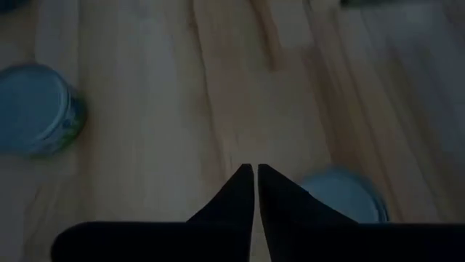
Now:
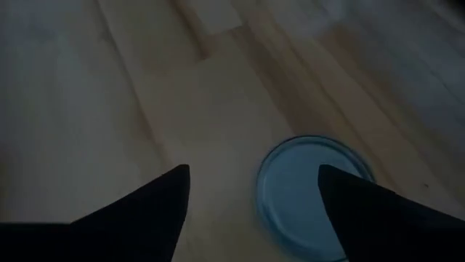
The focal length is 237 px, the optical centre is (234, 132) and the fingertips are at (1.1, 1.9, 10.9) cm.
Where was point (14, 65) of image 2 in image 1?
[115, 34]
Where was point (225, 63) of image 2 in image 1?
[289, 78]
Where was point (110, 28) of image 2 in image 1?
[197, 24]
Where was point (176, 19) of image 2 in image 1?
[256, 25]
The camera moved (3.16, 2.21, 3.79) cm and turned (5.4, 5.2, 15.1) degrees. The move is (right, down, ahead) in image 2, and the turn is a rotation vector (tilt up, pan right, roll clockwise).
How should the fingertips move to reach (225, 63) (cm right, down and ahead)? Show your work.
Match in image 1: (289, 78)
Lens distortion: small
Corrected for the turn = (289, 78) rotated by (-5.4, -5.2, -15.1) degrees = (254, 92)
Shift in x = 254 - 225 = 29 px
Pixels from centre = 254 - 234 = 20 px
Depth = (focal length * move right - pixels from centre * move ahead) / shift = (237 * 3.16 - 20 * 3.79) / 29 = (748.92 - 75.8) / 29 = 673.12 / 29 = 23.2 cm
Right of the camera = (x - centre x) * depth / focal length = (225 - 234) * 23.2 / 237 = -0.9 cm
Down from the camera = (y - centre y) * depth / focal length = (63 - 132) * 23.2 / 237 = -6.8 cm
From the fingertips = (right, down, depth) - fingertips = (-0.9, -6.8, 23.2) - (1.1, 1.9, 10.9) = (-2.0, -8.7, 12.3) cm
Between the fingers? no
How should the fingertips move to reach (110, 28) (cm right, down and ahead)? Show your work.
Match in image 1: (197, 24)
Lens distortion: small
Corrected for the turn = (197, 24) rotated by (-5.4, -5.2, -15.1) degrees = (153, 63)
Shift in x = 153 - 110 = 43 px
Pixels from centre = 153 - 234 = -81 px
Depth = (focal length * move right - pixels from centre * move ahead) / shift = (237 * 3.16 - (-81) * 3.79) / 43 = (748.92 - (-306.99)) / 43 = 1055.91 / 43 = 24.6 cm
Right of the camera ≈ -13.0 cm
Down from the camera ≈ -10.9 cm
From the fingertips = (right, down, depth) - fingertips = (-13.0, -10.9, 24.6) - (1.1, 1.9, 10.9) = (-14.1, -12.8, 13.7) cm
Between the fingers? no
